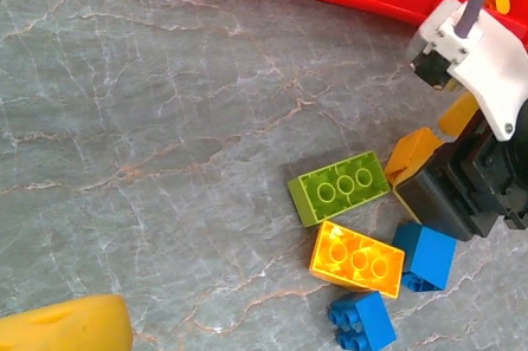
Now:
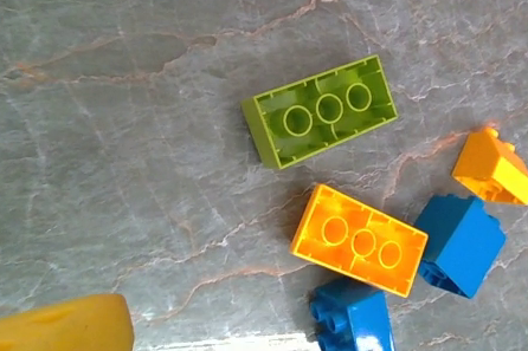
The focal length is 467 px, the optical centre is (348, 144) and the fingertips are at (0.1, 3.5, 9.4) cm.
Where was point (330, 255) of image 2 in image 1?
[338, 270]
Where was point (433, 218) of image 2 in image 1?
[406, 241]
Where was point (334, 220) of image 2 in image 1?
[336, 245]
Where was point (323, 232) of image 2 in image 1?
[330, 254]
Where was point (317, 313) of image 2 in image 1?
[335, 318]
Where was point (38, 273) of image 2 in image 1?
[145, 303]
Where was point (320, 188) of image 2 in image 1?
[324, 223]
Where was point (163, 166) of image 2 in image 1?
[217, 223]
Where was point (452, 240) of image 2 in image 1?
[418, 251]
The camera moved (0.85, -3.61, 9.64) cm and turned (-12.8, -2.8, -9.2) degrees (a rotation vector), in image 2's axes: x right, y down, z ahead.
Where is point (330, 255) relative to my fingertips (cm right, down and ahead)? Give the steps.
Same point in image 1: (338, 270)
Lens distortion: small
Without the rotation = (338, 270) rotated by (12.8, 2.8, 9.2) degrees = (350, 162)
Parallax in y = 162 - 255 = -93 px
Pixels from centre = 162 - 144 = 18 px
Depth = (focal length * move down - pixels from centre * move ahead) / parallax = (467 * (-3.61) - 18 * 9.64) / (-93) = (-1685.87 - 173.52) / (-93) = -1859.39 / (-93) = 20.0 cm
Right of the camera = (x - centre x) * depth / focal length = (330 - 348) * 20.0 / 467 = -0.8 cm
Down from the camera = (y - centre y) * depth / focal length = (255 - 144) * 20.0 / 467 = 4.8 cm
From the fingertips = (right, down, depth) - fingertips = (-0.8, 4.8, 20.0) - (0.1, 3.5, 9.4) = (-0.9, 1.3, 10.6) cm
If I closed now, would that point be between the fingertips? no
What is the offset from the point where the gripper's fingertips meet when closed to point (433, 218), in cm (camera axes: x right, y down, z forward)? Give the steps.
Same point in image 1: (406, 241)
Lens distortion: small
Without the rotation = (406, 241) rotated by (12.8, 2.8, 9.2) degrees = (420, 146)
Parallax in y = 146 - 218 = -72 px
Pixels from centre = 146 - 144 = 2 px
Depth = (focal length * move down - pixels from centre * move ahead) / parallax = (467 * (-3.61) - 2 * 9.64) / (-72) = (-1685.87 - 19.28) / (-72) = -1705.15 / (-72) = 23.7 cm
Right of the camera = (x - centre x) * depth / focal length = (433 - 348) * 23.7 / 467 = 4.3 cm
Down from the camera = (y - centre y) * depth / focal length = (218 - 144) * 23.7 / 467 = 3.8 cm
From the fingertips = (right, down, depth) - fingertips = (4.3, 3.8, 23.7) - (0.1, 3.5, 9.4) = (4.2, 0.3, 14.3) cm
If I closed now, would that point be between the fingertips? no
